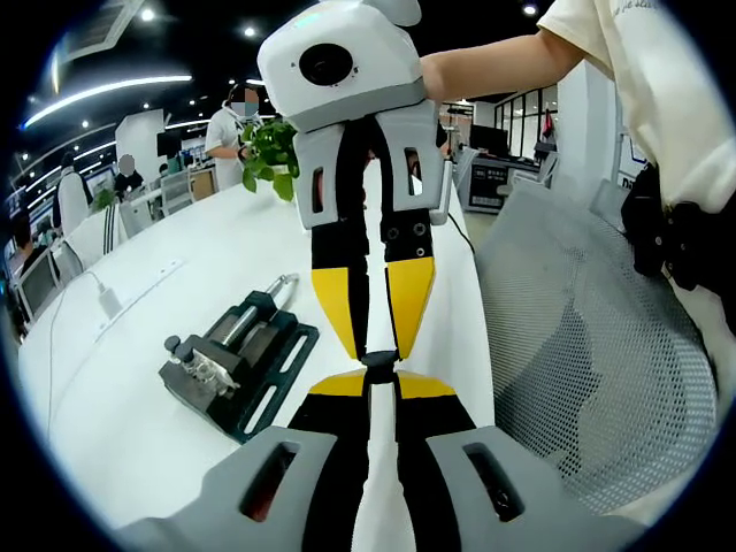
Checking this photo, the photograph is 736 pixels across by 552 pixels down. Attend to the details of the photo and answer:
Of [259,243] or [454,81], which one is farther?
[259,243]

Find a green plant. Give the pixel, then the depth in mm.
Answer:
[269,150], 607 mm

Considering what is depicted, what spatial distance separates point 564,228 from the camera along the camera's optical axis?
221mm

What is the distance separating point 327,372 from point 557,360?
212 millimetres

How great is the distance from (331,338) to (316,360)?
0.033 metres

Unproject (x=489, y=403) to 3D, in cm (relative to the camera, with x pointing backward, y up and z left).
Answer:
(-17.5, -12.1, -10.0)

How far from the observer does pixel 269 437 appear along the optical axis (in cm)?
5.1

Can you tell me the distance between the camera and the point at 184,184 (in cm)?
222.9

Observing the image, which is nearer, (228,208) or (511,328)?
(511,328)

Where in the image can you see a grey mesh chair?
(576, 345)

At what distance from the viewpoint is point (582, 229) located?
0.630 ft

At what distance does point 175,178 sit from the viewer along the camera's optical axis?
6.745 ft

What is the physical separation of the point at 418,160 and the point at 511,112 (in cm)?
592.4

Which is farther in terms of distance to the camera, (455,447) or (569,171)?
(569,171)

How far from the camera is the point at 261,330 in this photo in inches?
8.75

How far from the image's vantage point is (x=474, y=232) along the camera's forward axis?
7.175 feet

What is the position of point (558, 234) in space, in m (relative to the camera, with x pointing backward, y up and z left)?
(-0.228, 0.039, -0.216)

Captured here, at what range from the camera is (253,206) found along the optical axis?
2.418ft

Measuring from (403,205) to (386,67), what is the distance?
0.215ft
